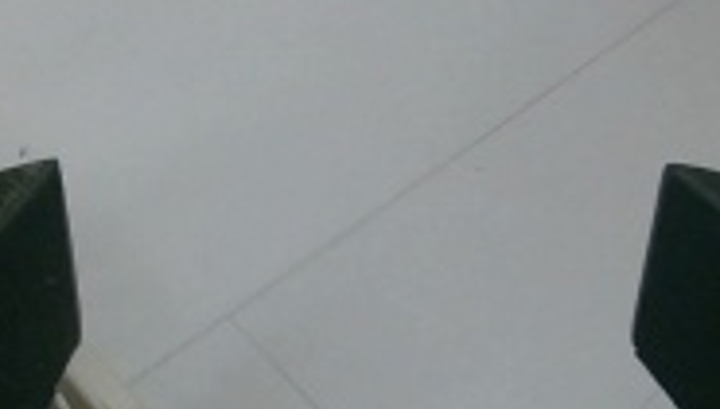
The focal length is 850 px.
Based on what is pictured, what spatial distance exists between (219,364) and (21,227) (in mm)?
131

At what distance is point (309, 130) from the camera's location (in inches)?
10.78

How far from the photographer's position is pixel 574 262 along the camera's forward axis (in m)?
0.253

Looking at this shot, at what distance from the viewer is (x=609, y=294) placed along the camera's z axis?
0.248 meters

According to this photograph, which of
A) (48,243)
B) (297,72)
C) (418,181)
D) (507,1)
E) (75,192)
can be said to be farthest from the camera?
(507,1)

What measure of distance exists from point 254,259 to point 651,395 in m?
0.115

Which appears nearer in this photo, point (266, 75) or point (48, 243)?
point (48, 243)

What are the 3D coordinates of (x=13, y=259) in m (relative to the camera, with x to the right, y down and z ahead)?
(-0.037, 0.006, 0.088)

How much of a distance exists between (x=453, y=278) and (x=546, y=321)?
0.094ft

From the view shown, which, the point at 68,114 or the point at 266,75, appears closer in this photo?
the point at 68,114

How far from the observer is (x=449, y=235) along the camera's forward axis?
0.254 meters

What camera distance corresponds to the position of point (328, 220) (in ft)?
0.826

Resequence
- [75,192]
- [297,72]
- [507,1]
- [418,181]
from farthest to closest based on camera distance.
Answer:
[507,1], [297,72], [418,181], [75,192]

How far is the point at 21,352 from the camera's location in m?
0.088

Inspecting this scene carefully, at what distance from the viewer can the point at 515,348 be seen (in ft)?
0.760

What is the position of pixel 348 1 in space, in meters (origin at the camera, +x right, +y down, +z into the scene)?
(-0.005, -0.072, 0.316)

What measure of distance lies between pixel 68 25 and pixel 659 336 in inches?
9.49

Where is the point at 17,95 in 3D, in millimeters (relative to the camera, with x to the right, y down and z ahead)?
(-109, -34, 267)

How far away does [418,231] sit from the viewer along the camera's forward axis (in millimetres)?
253

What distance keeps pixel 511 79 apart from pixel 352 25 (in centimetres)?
5.9

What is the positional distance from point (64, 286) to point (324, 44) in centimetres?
21.0

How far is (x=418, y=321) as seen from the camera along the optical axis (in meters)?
0.233

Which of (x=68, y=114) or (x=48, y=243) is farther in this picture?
(x=68, y=114)
